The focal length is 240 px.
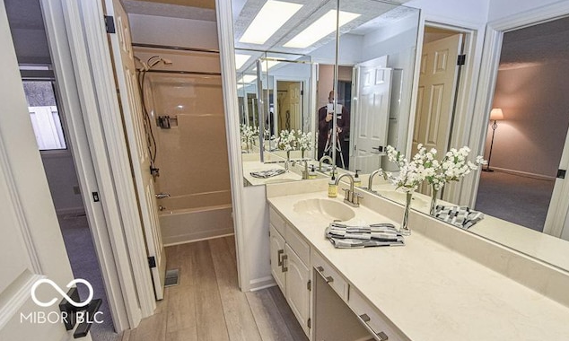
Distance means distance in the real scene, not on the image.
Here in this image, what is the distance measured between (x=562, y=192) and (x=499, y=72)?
1.59 ft

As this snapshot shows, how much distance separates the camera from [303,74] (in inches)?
80.6

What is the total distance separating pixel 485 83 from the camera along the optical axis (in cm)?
100

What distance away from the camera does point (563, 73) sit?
0.74 metres

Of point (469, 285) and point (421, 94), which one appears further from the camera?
point (421, 94)

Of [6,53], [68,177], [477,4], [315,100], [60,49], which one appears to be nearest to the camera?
[6,53]

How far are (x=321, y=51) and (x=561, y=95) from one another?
1.53 meters

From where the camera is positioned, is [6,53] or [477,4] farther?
[477,4]

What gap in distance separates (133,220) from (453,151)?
1894 millimetres

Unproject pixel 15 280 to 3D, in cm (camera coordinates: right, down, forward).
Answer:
(-50, 21, 46)

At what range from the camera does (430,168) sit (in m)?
1.19

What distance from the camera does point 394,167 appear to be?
1.48 meters

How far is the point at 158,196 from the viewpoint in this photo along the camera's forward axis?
2.75 metres

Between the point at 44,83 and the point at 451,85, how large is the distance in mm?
4550

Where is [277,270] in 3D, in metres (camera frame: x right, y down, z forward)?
(-0.05, 0.75, 1.82)

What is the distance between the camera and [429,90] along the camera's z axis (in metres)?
1.26

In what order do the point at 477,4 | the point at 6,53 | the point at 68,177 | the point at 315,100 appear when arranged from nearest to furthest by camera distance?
the point at 6,53 → the point at 477,4 → the point at 315,100 → the point at 68,177

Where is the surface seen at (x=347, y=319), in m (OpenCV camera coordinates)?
(0.37, 0.87, 1.41)

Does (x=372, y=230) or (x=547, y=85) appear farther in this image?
(x=372, y=230)

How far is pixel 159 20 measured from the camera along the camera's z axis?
8.39 ft

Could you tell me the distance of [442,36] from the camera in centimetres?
119

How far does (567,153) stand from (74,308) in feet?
4.96

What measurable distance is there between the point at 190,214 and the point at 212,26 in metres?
2.16
